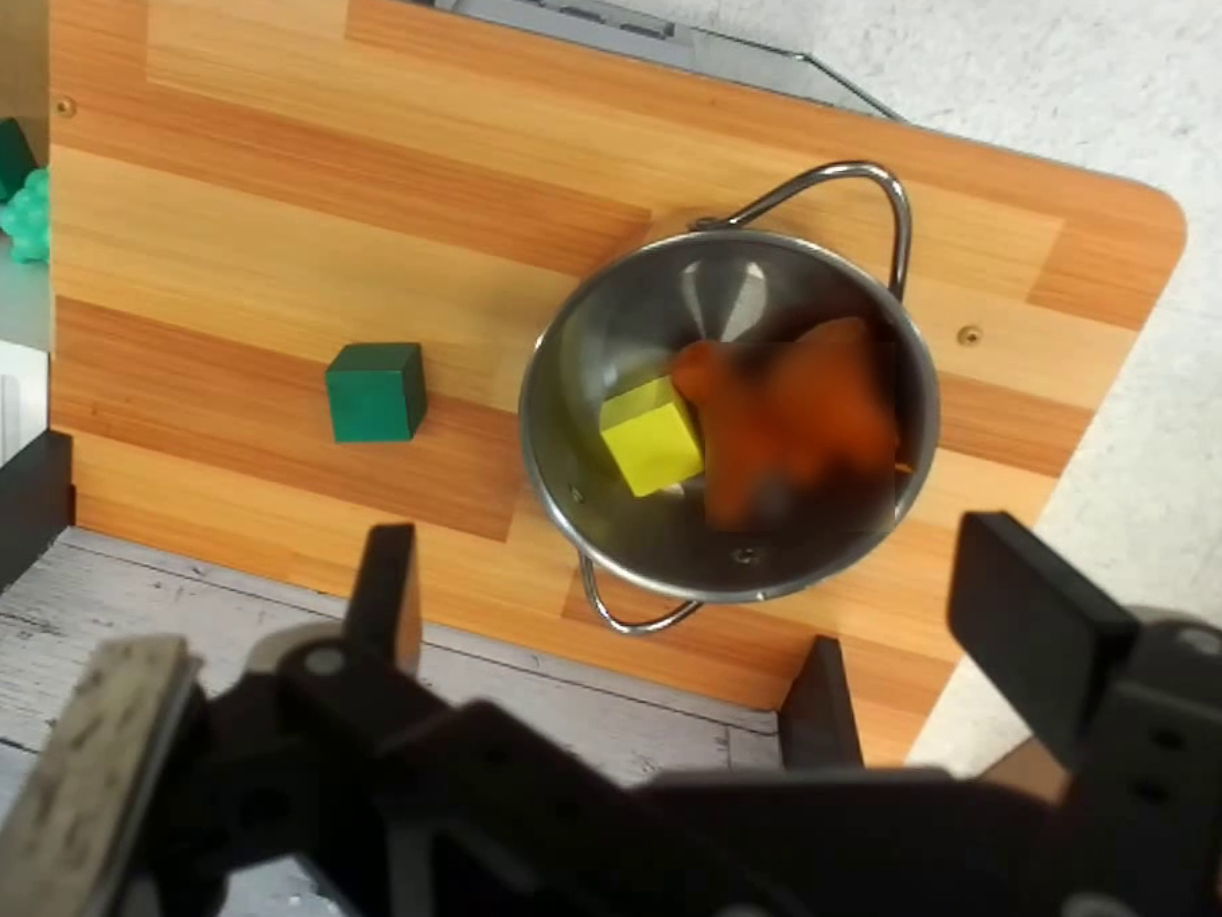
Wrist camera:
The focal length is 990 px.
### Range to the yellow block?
Roughly 0.342 m

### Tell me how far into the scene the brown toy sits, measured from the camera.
Roughly 0.323 m

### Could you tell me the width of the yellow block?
Roughly 0.030 m

